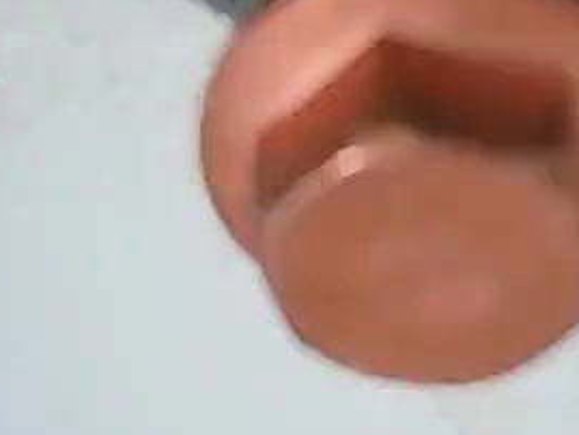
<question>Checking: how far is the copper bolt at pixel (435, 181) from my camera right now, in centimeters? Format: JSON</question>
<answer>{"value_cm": 7.0}</answer>
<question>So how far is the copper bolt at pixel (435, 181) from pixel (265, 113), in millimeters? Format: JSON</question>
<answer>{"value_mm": 14}</answer>
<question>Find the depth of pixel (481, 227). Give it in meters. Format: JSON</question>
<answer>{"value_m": 0.072}</answer>
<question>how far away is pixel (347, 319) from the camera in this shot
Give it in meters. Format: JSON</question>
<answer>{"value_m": 0.076}</answer>
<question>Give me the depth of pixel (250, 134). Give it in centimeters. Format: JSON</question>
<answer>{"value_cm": 7.7}</answer>
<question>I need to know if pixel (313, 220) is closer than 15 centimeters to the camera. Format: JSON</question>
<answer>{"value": true}</answer>
